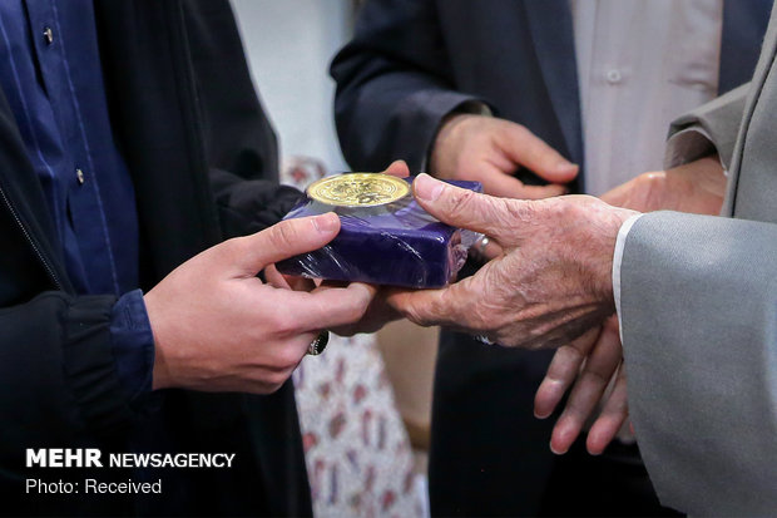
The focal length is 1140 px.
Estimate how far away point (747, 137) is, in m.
0.720
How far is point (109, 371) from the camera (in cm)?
72.9
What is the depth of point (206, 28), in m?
0.889
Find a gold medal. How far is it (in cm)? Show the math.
Pixel: (359, 190)
Endpoints: (307, 191), (409, 188)
Size in the image = √((409 − 307)² + (191 − 188)²) = 102 px
Real size ≈ 7.0 cm
Depth = focal length × real size ÷ size in the image = 1140 × 7.0 ÷ 102 = 78.2 cm
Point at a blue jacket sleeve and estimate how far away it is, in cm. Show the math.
Pixel: (132, 344)
Endpoints: (128, 292), (137, 398)
Size in the image = √((137 − 128)² + (398 − 292)²) = 106 px
Real size ≈ 6.8 cm
Depth = focal length × real size ÷ size in the image = 1140 × 6.8 ÷ 106 = 73.1 cm
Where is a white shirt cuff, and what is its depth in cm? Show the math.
Pixel: (618, 261)
Endpoints: (620, 340), (628, 218)
Size in the image = √((628 − 620)² + (340 − 218)²) = 122 px
Real size ≈ 7.7 cm
Depth = focal length × real size ÷ size in the image = 1140 × 7.7 ÷ 122 = 72.0 cm
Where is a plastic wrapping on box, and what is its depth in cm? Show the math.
Pixel: (386, 245)
Endpoints: (276, 265), (476, 240)
Size in the image = √((476 − 276)² + (265 − 240)²) = 202 px
Real size ≈ 13.0 cm
Depth = focal length × real size ÷ size in the image = 1140 × 13.0 ÷ 202 = 73.4 cm
